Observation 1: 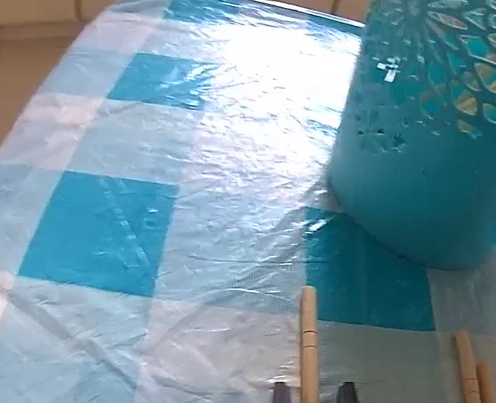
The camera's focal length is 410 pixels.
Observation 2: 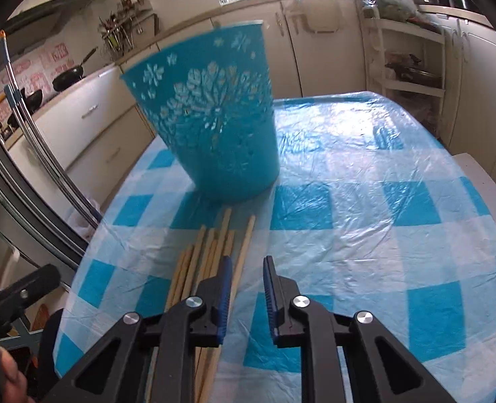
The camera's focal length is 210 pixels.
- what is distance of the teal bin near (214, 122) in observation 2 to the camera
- 144 mm
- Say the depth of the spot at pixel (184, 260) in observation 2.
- 175 mm
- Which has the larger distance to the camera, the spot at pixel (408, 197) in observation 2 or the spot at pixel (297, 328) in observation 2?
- the spot at pixel (408, 197) in observation 2
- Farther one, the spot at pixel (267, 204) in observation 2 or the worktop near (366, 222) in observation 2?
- the spot at pixel (267, 204) in observation 2
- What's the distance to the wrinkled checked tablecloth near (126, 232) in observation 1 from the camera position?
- 157 mm
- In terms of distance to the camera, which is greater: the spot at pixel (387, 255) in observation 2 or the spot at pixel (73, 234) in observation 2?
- the spot at pixel (73, 234) in observation 2
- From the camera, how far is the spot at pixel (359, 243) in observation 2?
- 143 mm
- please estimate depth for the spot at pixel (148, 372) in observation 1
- 120 mm
